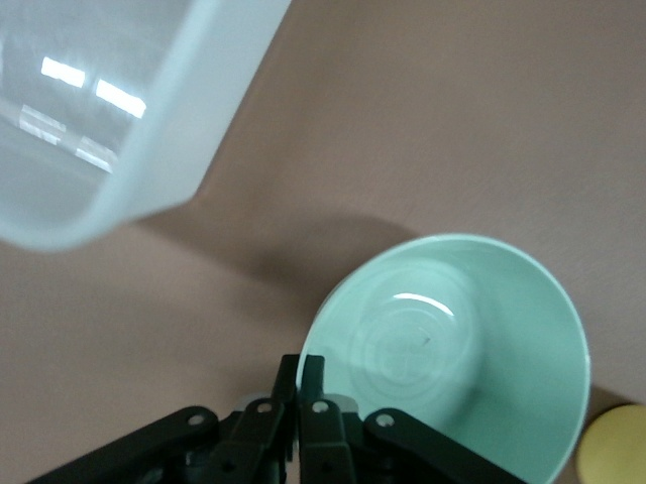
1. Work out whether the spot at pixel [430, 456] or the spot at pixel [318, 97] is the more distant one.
The spot at pixel [318, 97].
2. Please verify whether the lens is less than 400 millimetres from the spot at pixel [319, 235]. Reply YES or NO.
YES.
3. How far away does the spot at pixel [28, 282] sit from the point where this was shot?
~172 millimetres.
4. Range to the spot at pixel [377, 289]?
~184 millimetres.
